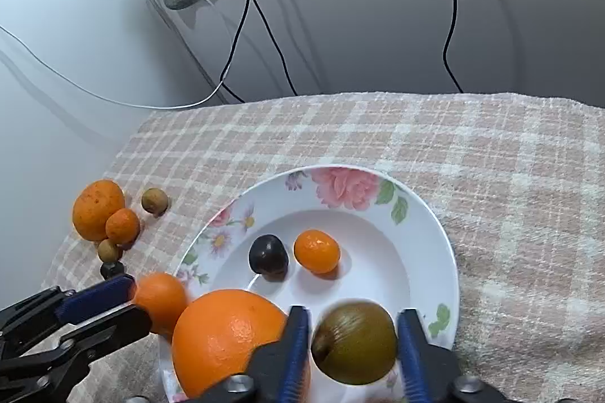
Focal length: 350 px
With y measured downward from the top of the image, whose center has the lower y number, the small orange fruit located at (317, 252) or the green-brown round fruit located at (354, 341)? the small orange fruit
Which half of the frame is the worse place to drop a tool that must not touch the part of the white flowered plate located at (398, 262), left or right? right
In a 1x2 grid whose cells are indexed by increasing x, which cell contains the white flowered plate located at (398, 262), column 1 or column 0? column 1
